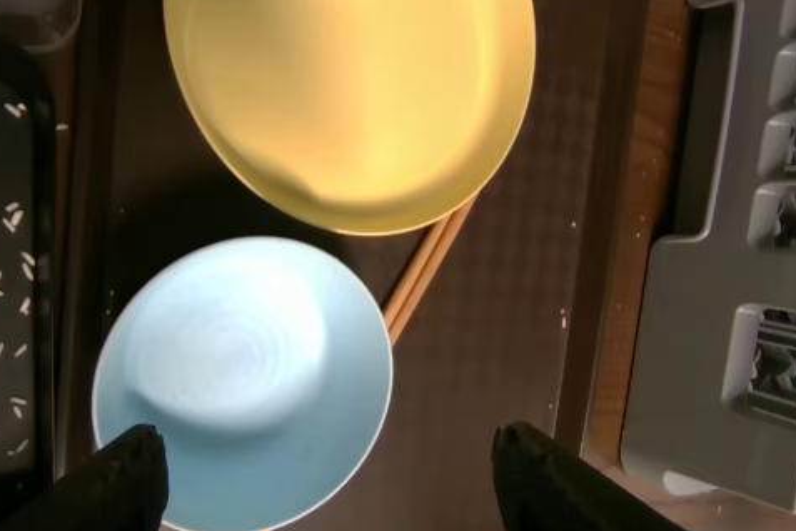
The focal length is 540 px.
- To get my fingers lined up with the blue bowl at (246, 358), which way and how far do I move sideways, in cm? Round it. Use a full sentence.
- Seen from the wrist camera, the blue bowl at (246, 358) is offset from the fingertips by 4 centimetres left.
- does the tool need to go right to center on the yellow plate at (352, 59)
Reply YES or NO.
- YES
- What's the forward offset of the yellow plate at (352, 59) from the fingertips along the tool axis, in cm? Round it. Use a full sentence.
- Along the gripper's pointing direction, the yellow plate at (352, 59) lies ahead of the fingertips by 20 centimetres.
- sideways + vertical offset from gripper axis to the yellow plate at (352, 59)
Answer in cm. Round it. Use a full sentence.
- The in-plane displacement from the gripper axis to the yellow plate at (352, 59) amounts to 1 centimetre right and 4 centimetres up.
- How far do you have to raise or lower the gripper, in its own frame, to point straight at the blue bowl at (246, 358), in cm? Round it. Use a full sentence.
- The gripper's vertical error to the blue bowl at (246, 358), expressed in its own frame, is 8 centimetres down.
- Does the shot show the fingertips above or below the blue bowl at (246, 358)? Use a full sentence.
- In the shot, the fingertips are below the blue bowl at (246, 358).
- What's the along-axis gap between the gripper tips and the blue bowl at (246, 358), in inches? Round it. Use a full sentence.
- The gripper's remaining advance to be level with the blue bowl at (246, 358) is 5 inches.
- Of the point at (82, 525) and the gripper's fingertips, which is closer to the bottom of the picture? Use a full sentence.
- The point at (82, 525) is closer to the bottom edge than the gripper's fingertips.
